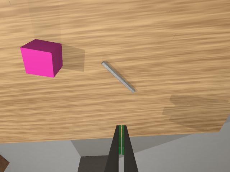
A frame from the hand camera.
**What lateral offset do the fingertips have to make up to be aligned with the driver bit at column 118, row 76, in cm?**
0.5 to the left

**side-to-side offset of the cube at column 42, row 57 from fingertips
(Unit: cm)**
7.8 to the left

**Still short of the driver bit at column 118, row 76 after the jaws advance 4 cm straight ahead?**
Yep

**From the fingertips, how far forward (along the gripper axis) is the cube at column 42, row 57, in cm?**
4.4

